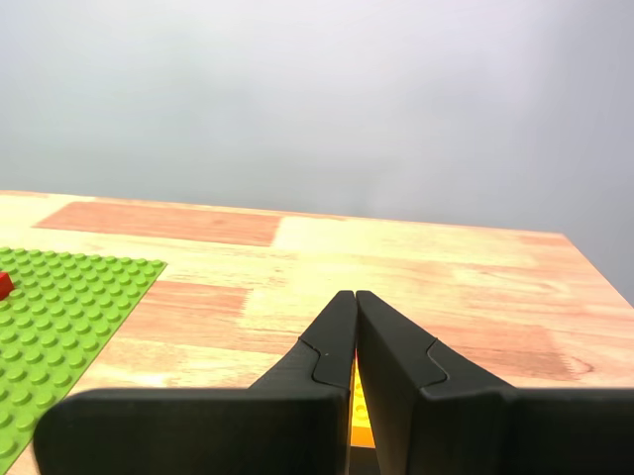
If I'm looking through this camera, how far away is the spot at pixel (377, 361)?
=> It's 8.0 centimeters away.
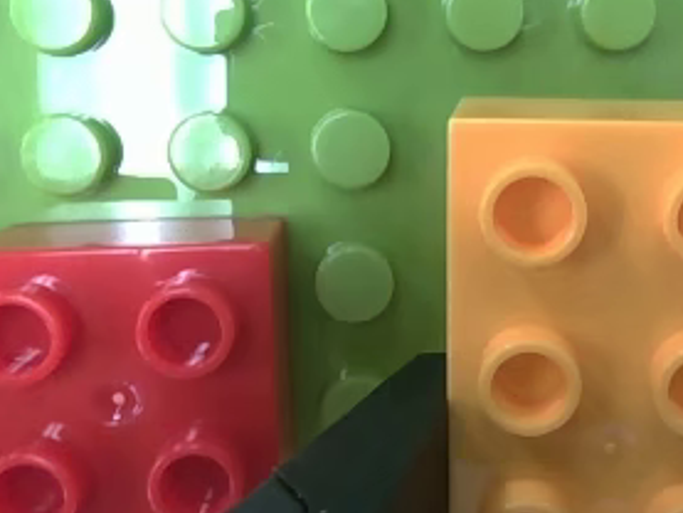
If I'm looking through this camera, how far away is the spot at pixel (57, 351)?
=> It's 10.3 centimeters away.
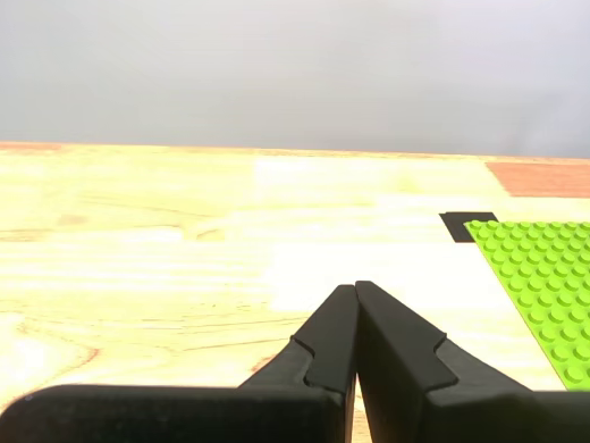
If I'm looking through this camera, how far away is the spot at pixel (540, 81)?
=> It's 101.6 centimeters away.
